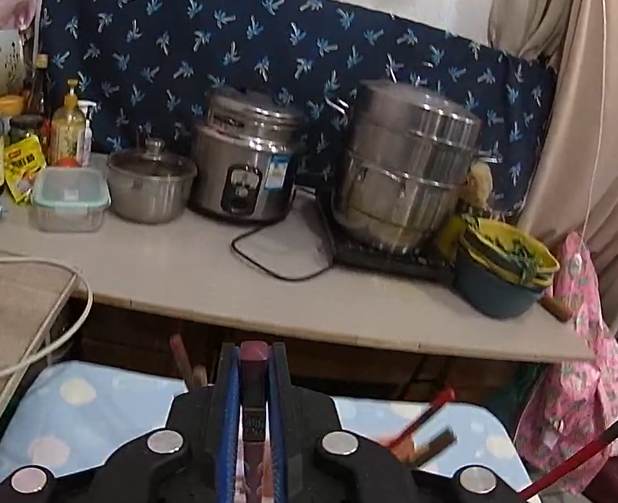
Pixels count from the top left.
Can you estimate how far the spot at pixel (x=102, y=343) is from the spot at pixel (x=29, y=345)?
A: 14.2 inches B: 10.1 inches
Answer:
A
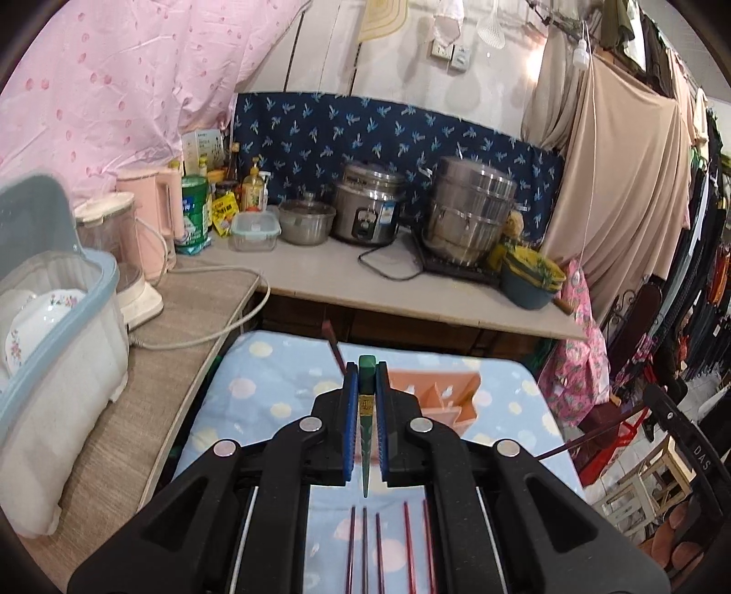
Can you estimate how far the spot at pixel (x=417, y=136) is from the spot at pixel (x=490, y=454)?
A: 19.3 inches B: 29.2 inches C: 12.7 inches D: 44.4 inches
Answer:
D
